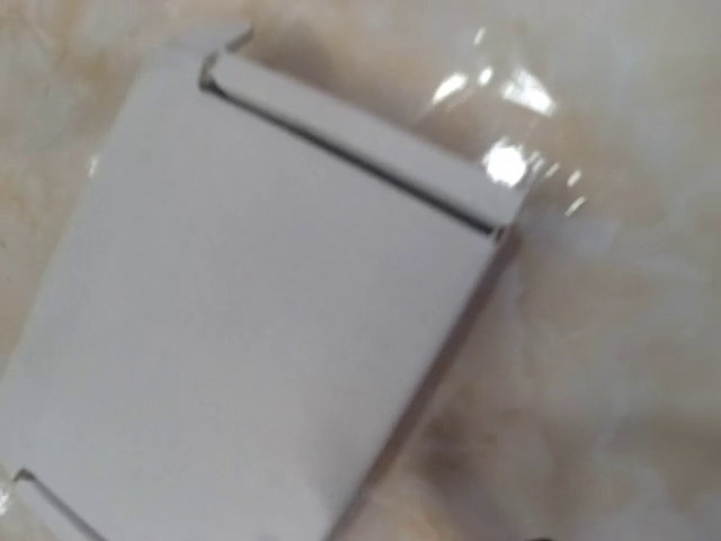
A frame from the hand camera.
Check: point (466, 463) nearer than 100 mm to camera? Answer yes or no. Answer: no
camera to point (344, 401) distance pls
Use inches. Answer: Around 4.7 in.
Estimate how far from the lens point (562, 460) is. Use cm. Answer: The depth is 13.2 cm.
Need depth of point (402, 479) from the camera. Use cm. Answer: Maybe 14.2 cm.
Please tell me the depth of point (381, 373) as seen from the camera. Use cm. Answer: 11.9 cm.
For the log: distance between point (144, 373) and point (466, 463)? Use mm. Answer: Best guess: 82 mm.
